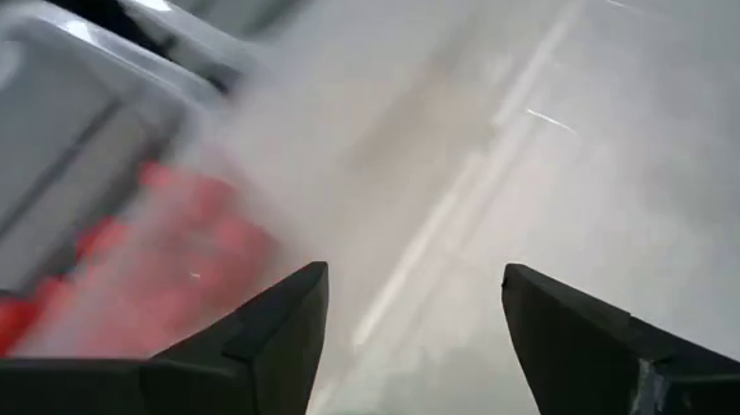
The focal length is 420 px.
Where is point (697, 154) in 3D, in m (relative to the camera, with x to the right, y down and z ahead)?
(0.223, -0.036, 0.282)

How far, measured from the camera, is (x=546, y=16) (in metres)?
0.348

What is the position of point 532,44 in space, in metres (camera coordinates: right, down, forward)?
(0.133, -0.134, 0.341)

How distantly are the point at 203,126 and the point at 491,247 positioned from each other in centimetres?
27.0

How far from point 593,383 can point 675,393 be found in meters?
0.017

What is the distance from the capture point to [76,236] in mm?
353

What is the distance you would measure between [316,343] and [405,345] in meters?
0.191

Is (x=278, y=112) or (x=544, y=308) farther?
(x=278, y=112)

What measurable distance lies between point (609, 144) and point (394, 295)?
188mm

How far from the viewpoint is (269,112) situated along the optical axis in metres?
0.365

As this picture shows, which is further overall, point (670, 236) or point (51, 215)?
point (51, 215)

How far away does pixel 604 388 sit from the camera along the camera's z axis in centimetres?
6.6

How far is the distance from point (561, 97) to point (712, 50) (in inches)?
4.47

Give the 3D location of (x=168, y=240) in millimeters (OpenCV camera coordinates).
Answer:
(-140, 23, 286)

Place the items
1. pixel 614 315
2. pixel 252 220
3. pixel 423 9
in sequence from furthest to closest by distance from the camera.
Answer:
pixel 423 9, pixel 252 220, pixel 614 315

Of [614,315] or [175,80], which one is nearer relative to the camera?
[614,315]

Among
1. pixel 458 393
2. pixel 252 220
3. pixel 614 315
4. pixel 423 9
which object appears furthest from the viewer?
pixel 423 9

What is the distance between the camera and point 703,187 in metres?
0.273

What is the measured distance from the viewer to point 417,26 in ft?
1.213

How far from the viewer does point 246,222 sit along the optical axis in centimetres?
30.6

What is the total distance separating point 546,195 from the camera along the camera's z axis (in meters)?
0.291

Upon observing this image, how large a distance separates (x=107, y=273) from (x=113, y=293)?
1.6 centimetres

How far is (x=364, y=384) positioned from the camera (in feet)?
0.877
